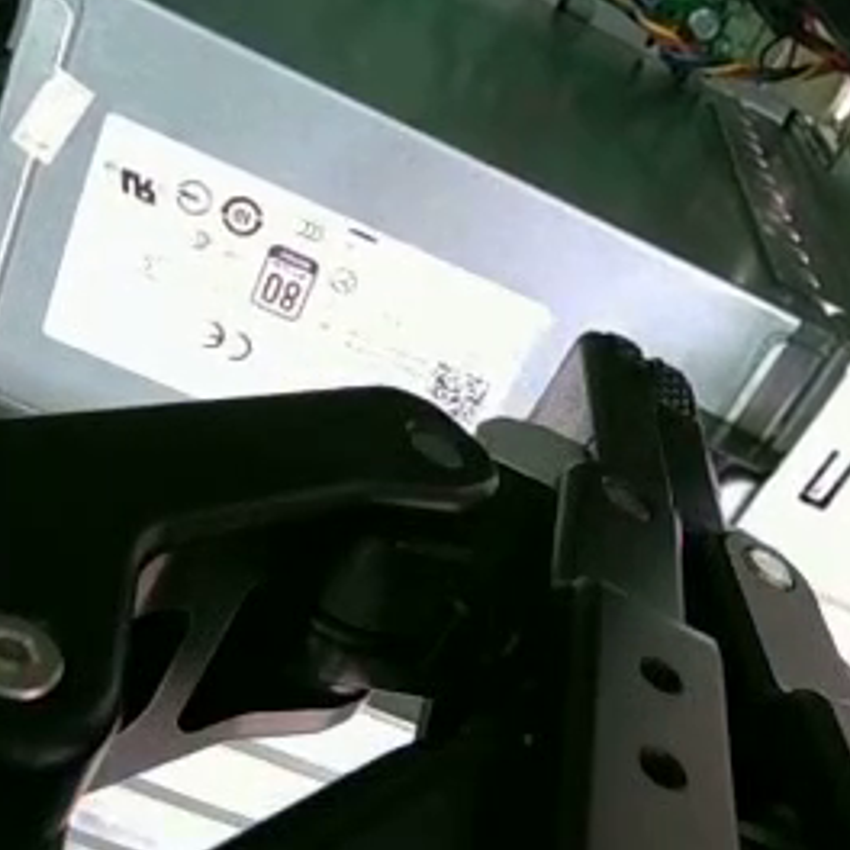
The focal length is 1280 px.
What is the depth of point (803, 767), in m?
0.10
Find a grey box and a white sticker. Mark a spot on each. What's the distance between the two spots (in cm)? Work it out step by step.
Grey box: pixel (284, 49), depth ~ 20.0 cm
White sticker: pixel (214, 284), depth ~ 21.3 cm
Difference in the image plane ~ 3.8 cm
Depth difference = 21.3 - 20.0 = 1.3 cm
Distance = sqrt(difference in the image plane**2 + depth difference**2) = sqrt(3.8**2 + 1.3**2) = 4.0 cm
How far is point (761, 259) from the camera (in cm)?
23.2
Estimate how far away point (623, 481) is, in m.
0.13
